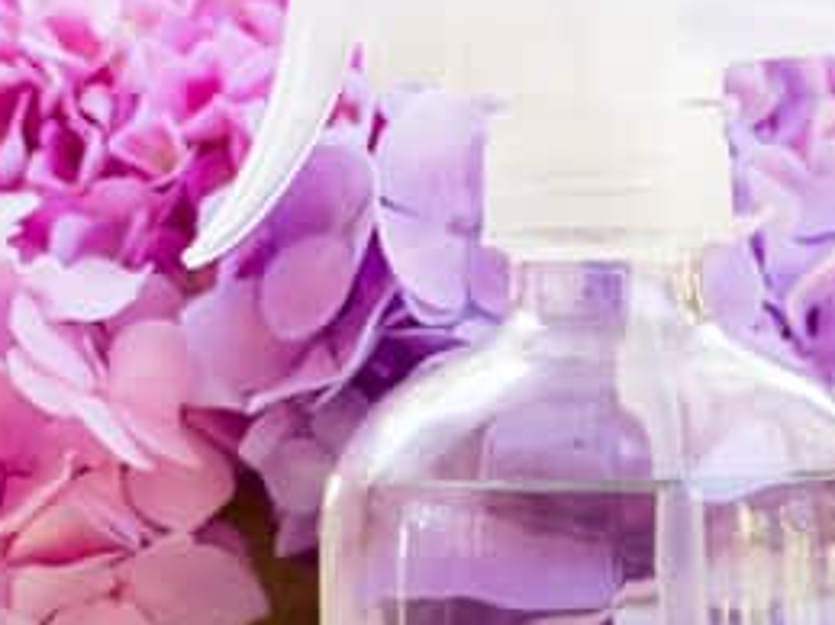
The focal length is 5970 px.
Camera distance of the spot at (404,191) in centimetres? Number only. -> 81.9
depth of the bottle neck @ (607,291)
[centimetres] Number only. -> 80.2
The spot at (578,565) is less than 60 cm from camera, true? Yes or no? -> no
